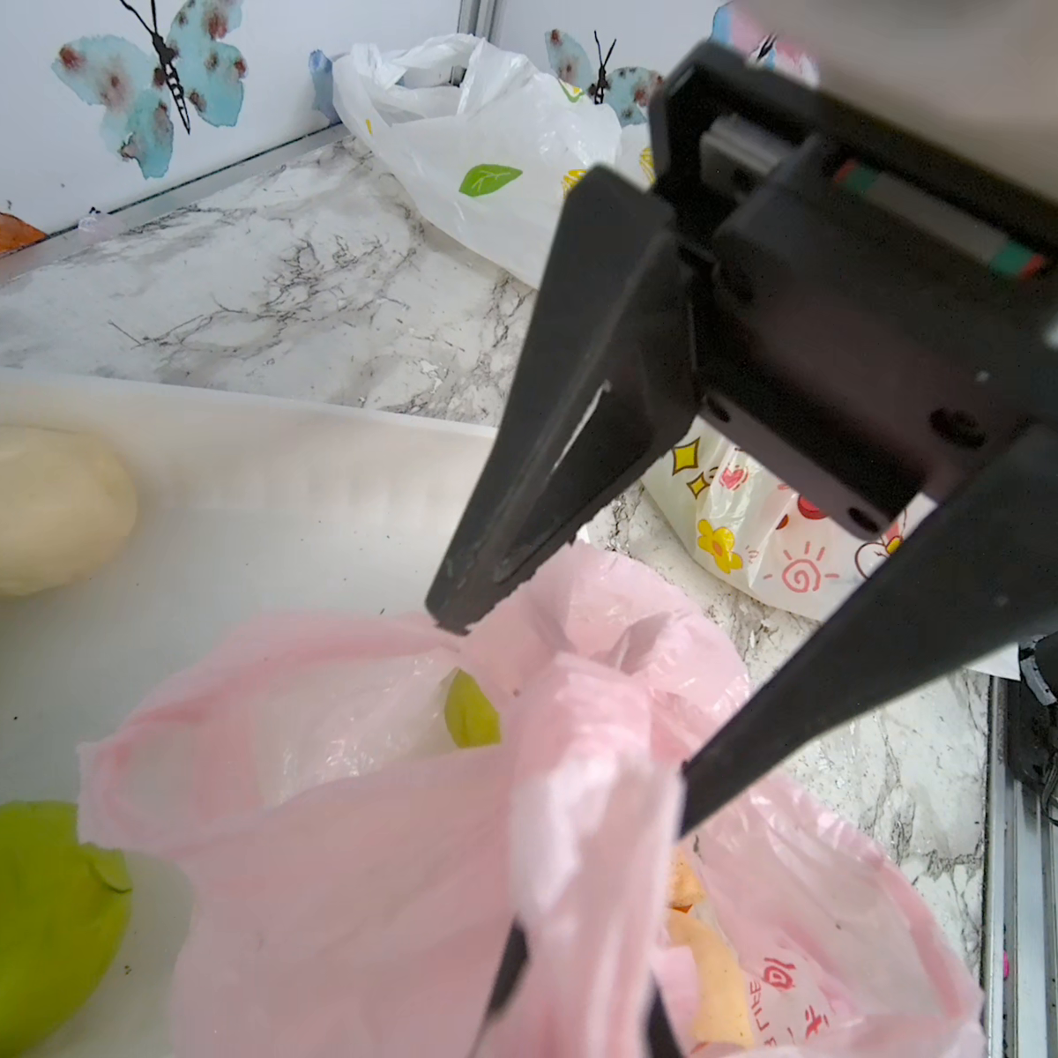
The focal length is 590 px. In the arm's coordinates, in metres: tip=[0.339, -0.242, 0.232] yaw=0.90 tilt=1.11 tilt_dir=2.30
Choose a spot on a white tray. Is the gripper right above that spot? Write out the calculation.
White tray: at (301, 504)
Spot straight below the gripper: (408, 945)
Error right in the picture ≈ -0.090 m
Error up in the picture ≈ 0.199 m
Picture right, in the arm's axes = (cos(yaw), sin(yaw)) = (cos(0.90), sin(0.90)) = (0.622, 0.783)
Picture up, in the arm's axes = (-sin(yaw), cos(yaw)) = (-0.783, 0.622)
Move = error right × picture right + error up × picture up = -0.090 × (0.622, 0.783) + 0.199 × (-0.783, 0.622) = (-0.212, 0.053) m
Goal = tip + move = (0.339, -0.242) + (-0.212, 0.053) = (0.127, -0.189) m
Distance to move = √((-0.212)² + 0.053²) = 0.219 m
Lined up (within 0.02 m)? 0.219 ≥ 0.02, so no
